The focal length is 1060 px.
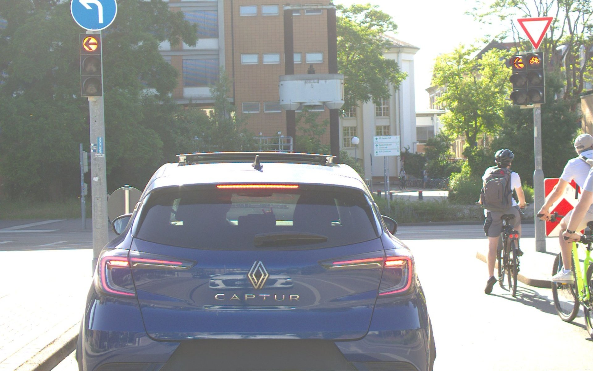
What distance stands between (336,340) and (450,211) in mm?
35243

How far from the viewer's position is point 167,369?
482 centimetres

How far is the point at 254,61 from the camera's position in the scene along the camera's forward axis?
79.6 metres

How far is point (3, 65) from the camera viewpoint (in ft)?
169

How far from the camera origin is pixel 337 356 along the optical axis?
16.0ft

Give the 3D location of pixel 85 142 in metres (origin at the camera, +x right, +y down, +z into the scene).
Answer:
(-10.34, -1.93, 52.34)

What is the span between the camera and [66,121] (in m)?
50.8

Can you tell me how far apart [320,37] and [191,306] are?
75.6 m

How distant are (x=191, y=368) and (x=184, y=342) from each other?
0.13 metres

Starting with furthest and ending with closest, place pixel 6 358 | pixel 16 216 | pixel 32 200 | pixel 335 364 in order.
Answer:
pixel 32 200
pixel 16 216
pixel 6 358
pixel 335 364

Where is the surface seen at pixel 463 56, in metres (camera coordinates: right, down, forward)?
(12.52, -9.22, 78.44)

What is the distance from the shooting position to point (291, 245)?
16.2 ft

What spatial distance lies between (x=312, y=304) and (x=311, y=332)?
124mm

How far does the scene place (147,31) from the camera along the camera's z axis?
55.3 metres

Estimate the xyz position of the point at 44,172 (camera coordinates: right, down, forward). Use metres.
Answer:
(-12.29, -0.47, 51.94)

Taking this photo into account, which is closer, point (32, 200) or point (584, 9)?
point (32, 200)

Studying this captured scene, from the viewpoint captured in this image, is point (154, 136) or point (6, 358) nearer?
point (6, 358)

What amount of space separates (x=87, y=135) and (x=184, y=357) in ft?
160

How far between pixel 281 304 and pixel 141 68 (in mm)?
49980

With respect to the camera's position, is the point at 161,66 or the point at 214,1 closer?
the point at 161,66

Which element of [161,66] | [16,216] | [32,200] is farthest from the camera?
[161,66]

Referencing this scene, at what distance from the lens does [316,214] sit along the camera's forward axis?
504 cm

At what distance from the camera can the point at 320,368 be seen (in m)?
4.84
